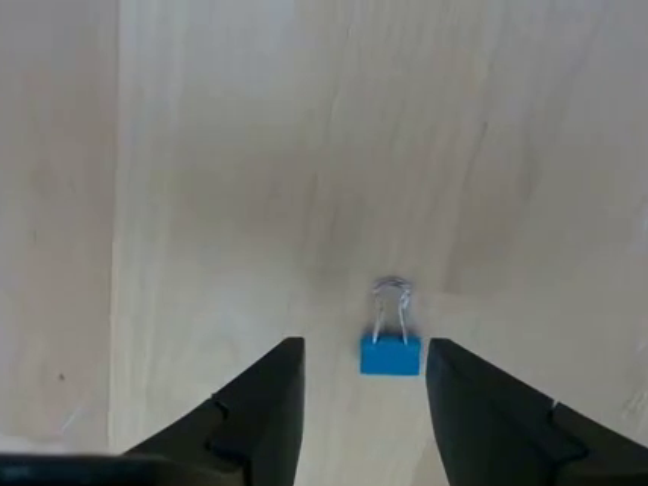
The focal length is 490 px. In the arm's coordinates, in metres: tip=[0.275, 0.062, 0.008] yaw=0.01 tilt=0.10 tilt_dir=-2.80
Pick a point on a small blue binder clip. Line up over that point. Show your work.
Small blue binder clip: pixel (389, 347)
Where the gripper would land: (369, 312)
Error right in the image ≈ 0.006 m
Error up in the image ≈ -0.010 m
Image right, in the arm's axes = (cos(yaw), sin(yaw)) = (cos(0.01), sin(0.01)) = (1.000, 0.010)
Image up, in the arm's axes = (-sin(yaw), cos(yaw)) = (-0.010, 1.000)
Move = error right · image right + error up · image up = 0.006 · (1.000, 0.010) + (-0.010) · (-0.010, 1.000) = (0.006, -0.010) m
Target = tip + move = (0.275, 0.062) + (0.006, -0.010) = (0.281, 0.052) m
Distance to move = √(0.006² + (-0.010)²) = 0.012 m
Lined up to begin with (within 0.02 m)? 0.012 < 0.02, so yes
